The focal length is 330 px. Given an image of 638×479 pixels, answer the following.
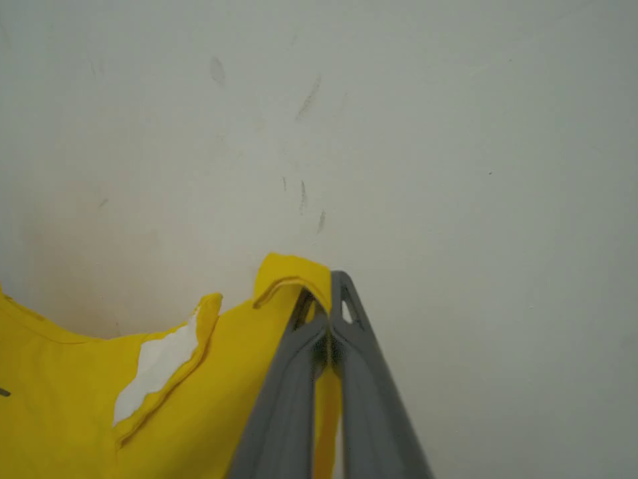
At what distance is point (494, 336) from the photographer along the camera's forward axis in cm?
21.1

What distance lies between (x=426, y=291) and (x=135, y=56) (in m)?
0.267

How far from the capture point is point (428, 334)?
22.7cm

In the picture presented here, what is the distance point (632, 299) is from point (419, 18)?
20.1 centimetres

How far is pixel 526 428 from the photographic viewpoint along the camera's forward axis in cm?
21.9

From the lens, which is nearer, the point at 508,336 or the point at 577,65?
the point at 577,65

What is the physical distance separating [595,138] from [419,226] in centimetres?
10.1

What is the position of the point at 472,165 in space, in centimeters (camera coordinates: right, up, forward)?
(8.9, 4.3, 19.0)

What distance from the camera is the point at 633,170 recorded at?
164mm

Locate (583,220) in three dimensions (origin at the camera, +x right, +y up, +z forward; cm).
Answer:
(14.8, 1.1, 17.7)

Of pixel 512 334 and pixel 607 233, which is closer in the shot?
pixel 607 233

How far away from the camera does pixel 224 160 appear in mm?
247

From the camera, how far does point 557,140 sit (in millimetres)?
173

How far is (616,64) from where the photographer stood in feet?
0.512

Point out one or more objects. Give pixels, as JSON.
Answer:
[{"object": "garment", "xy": [73, 399]}]

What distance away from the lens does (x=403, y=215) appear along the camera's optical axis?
0.212 metres

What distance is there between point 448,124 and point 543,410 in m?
0.204
